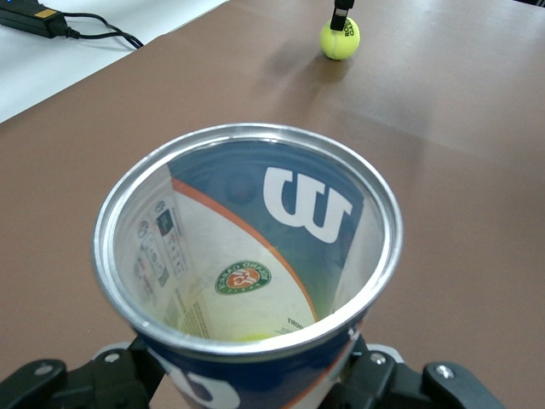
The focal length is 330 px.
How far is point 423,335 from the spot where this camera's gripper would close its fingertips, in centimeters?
18.2

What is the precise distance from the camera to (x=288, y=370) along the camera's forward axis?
8.3 cm

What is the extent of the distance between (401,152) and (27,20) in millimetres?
640

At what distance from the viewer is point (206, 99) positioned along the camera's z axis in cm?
46.8

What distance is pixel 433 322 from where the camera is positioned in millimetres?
284

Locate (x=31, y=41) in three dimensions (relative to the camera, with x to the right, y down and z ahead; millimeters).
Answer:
(-408, -280, 550)

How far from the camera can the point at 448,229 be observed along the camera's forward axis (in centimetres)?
35.2

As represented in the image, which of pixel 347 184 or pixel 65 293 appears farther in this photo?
pixel 65 293

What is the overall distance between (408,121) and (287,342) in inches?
18.43

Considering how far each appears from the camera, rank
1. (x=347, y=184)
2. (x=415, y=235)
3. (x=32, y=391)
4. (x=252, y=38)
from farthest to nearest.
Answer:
(x=252, y=38)
(x=415, y=235)
(x=347, y=184)
(x=32, y=391)

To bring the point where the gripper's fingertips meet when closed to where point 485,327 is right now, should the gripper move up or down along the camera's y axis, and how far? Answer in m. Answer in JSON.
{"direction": "down", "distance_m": 0.042}

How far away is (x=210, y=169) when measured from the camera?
0.438 feet

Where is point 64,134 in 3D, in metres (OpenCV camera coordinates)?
(-0.257, -0.090, 0.399)

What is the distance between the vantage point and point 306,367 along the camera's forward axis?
3.38 inches

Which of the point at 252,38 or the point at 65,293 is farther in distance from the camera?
the point at 252,38

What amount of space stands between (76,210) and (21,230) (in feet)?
0.159

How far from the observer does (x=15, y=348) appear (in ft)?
0.804

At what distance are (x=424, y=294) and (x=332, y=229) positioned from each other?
0.692 feet

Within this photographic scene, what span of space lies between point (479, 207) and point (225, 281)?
0.335 metres

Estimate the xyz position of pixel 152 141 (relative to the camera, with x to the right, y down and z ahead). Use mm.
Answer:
(-149, -81, 402)

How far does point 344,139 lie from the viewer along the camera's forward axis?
0.435 m

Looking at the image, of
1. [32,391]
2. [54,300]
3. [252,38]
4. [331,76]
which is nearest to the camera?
[32,391]

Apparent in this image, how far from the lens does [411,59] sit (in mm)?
602

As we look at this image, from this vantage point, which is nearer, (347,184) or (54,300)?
(347,184)

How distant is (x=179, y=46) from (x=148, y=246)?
1.763 feet

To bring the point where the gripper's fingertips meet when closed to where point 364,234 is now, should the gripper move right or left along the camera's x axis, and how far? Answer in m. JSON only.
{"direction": "right", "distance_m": 0.043}

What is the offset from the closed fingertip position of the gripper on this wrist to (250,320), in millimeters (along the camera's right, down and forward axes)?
(-4, 2, 23)
